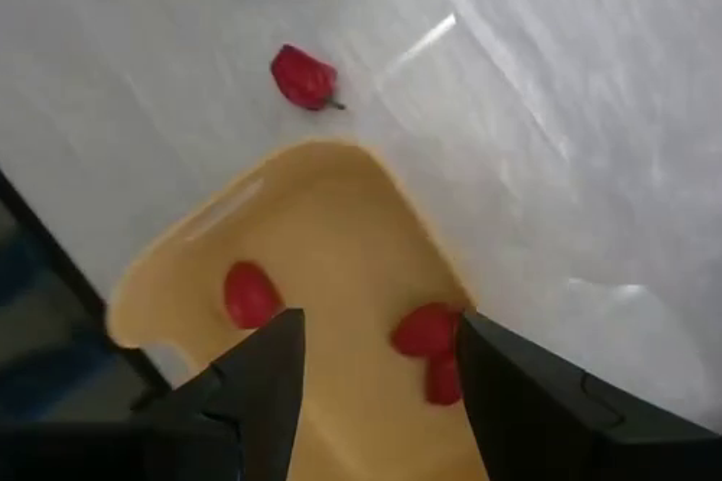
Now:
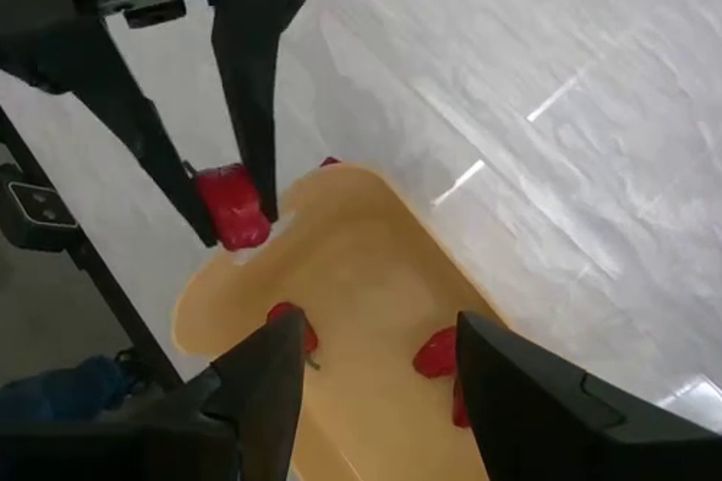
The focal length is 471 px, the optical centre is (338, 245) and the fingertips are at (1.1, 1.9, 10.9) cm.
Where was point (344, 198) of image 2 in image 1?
[317, 164]
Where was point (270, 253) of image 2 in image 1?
[230, 216]
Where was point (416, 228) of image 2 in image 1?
[392, 194]
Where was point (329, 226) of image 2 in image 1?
[298, 181]
